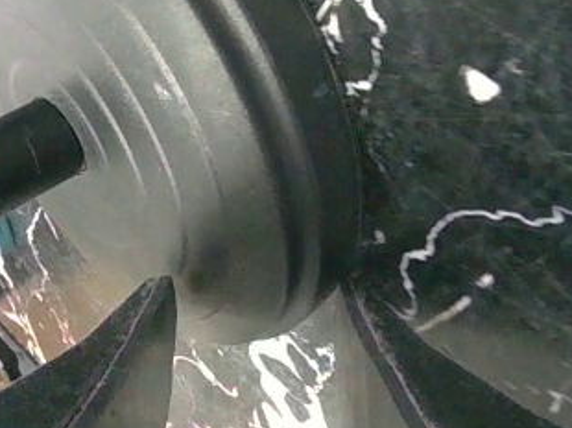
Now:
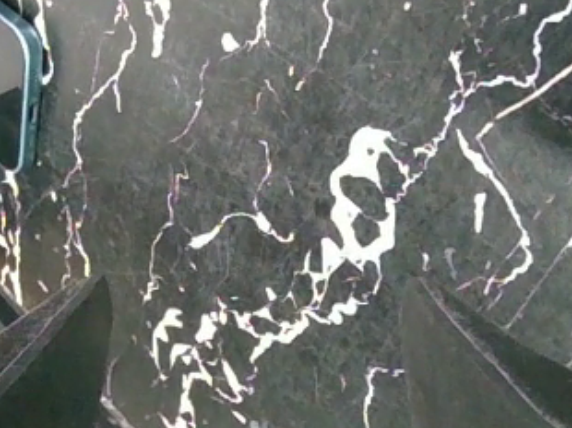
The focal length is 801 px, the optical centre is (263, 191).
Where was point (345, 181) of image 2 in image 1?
[264, 359]
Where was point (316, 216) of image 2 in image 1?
[250, 381]
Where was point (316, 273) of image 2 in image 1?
out of view
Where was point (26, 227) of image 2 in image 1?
[30, 315]
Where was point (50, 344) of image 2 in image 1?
on the gripper
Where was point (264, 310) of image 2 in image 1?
out of view
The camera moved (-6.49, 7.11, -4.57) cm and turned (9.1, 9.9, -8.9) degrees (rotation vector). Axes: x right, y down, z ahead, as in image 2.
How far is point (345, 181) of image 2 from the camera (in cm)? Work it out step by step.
Match in image 1: (264, 359)
Lens distortion: small
Without the rotation = (264, 359) rotated by (-9.1, -9.9, 8.9) degrees = (83, 489)
Shift in y = 489 - 181 = 308 px
Pixels from centre = 489 - 191 = 298 px
Depth = (focal length * move down - pixels from centre * move ahead) / shift = (801 * 7.11 - 298 * (-4.57)) / 308 = (5695.11 - (-1361.86)) / 308 = 7056.97 / 308 = 22.9 cm
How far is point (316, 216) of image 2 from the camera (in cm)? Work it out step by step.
Match in image 1: (250, 381)
Lens distortion: small
Without the rotation = (250, 381) rotated by (-9.1, -9.9, 8.9) degrees = (63, 512)
Shift in y = 512 - 216 = 296 px
Pixels from centre = 512 - 191 = 321 px
Depth = (focal length * move down - pixels from centre * move ahead) / shift = (801 * 7.11 - 321 * (-4.57)) / 296 = (5695.11 - (-1466.97)) / 296 = 7162.08 / 296 = 24.2 cm
